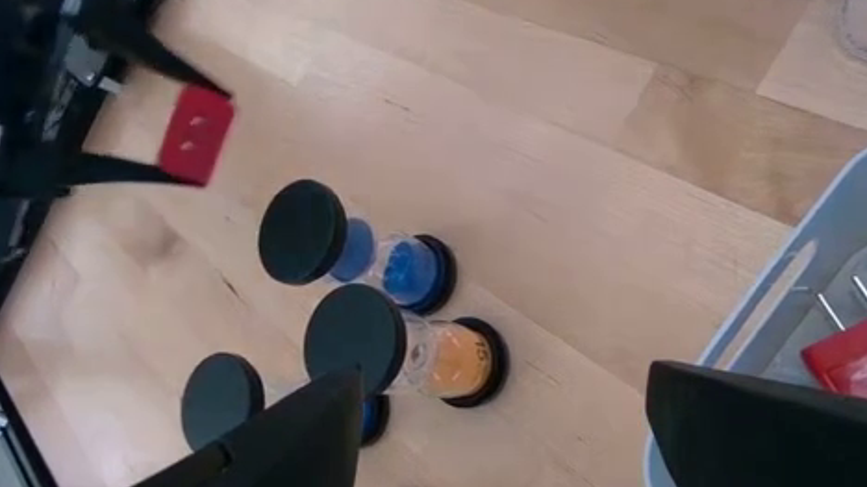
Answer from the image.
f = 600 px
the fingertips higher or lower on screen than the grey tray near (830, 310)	Lower.
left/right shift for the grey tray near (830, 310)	Right by 5 inches.
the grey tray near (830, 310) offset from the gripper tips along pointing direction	5 inches.
